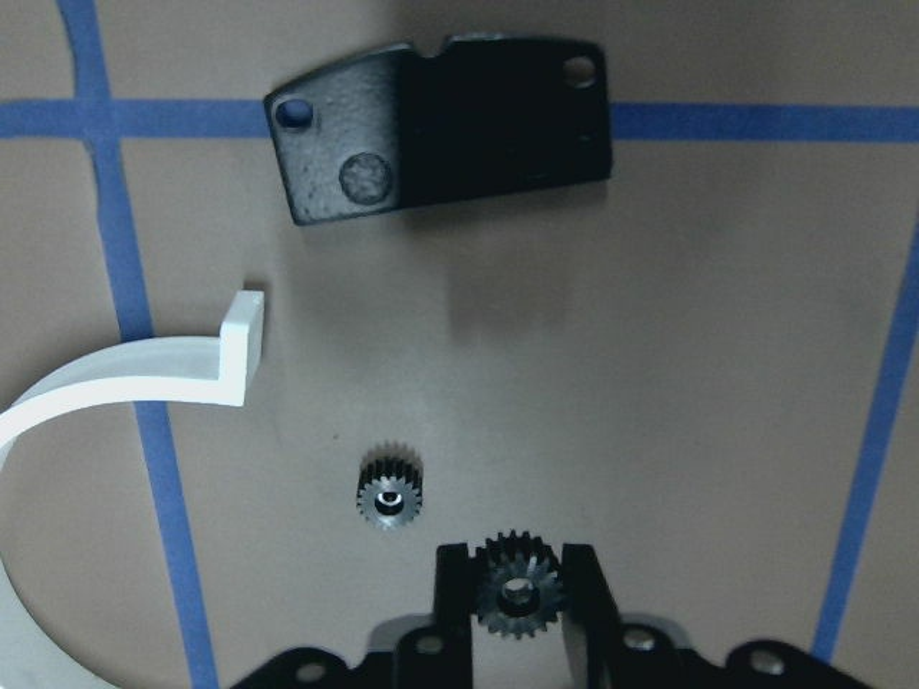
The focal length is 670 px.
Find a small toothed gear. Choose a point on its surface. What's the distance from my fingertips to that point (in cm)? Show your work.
Where the fingertips would meet: at (515, 585), depth: about 16.0 cm
Small toothed gear: at (521, 594), depth: about 15.4 cm
Forward = object depth - fingertip depth = 15.4 - 16.0 = -0.6 cm
Right of the fingertips: about 0.1 cm
Down from the fingertips: about 0.0 cm
Total distance = sqrt(forward^2 + right^2 + down^2) = sqrt((-0.6)^2 + 0.1^2 + 0.0^2) = 0.6 cm
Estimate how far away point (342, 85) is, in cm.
16.9
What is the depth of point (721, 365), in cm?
21.7
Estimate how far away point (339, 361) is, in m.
0.208
